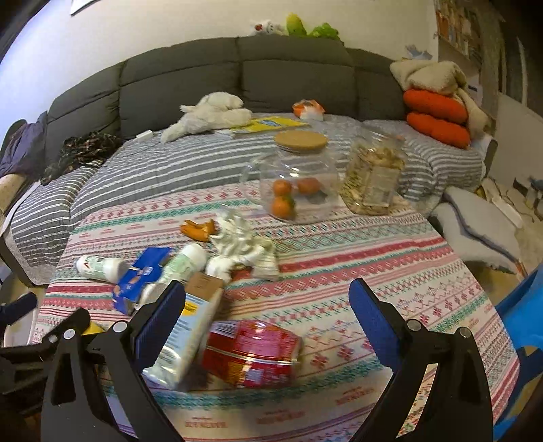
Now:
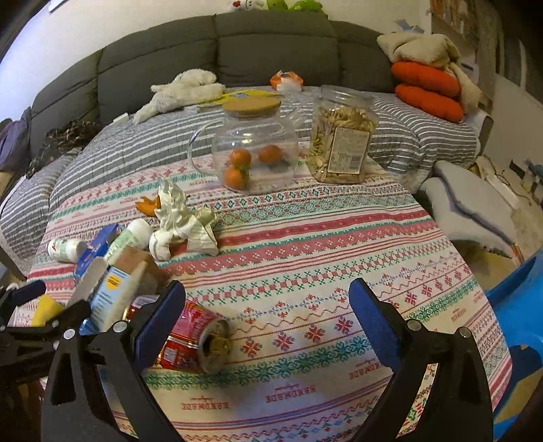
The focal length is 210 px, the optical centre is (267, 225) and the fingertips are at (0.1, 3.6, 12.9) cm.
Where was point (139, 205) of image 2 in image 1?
[184, 228]
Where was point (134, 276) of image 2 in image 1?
[212, 302]
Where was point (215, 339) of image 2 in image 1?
[295, 356]
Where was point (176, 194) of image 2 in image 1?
[243, 224]
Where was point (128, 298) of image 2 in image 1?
[206, 324]
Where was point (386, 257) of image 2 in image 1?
[415, 279]
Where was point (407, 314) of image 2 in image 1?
[435, 324]
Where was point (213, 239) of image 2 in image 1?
[277, 266]
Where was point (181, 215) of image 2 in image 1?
[247, 243]
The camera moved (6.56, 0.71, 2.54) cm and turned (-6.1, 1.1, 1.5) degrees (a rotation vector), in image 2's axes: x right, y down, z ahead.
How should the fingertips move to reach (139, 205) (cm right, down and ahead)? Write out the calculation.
Match in image 1: (184, 228)
Lens distortion: too large to triangulate
Depth ≈ 28.8 cm
Right of the camera ≈ -20.3 cm
Down from the camera ≈ -3.1 cm
From the fingertips = (right, down, depth) - fingertips = (-20.3, -3.1, 28.8) - (0.1, 3.6, 12.9) = (-20.4, -6.7, 15.9) cm
Would the fingertips close on that exact spot? no
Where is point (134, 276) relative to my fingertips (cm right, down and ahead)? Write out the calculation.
Match in image 1: (212, 302)
Lens distortion: too large to triangulate
Depth ≈ 15.9 cm
Right of the camera ≈ -12.0 cm
Down from the camera ≈ 4.6 cm
From the fingertips = (right, down, depth) - fingertips = (-12.0, 4.6, 15.9) - (0.1, 3.6, 12.9) = (-12.1, 1.0, 3.0) cm
Would the fingertips close on that exact spot? no
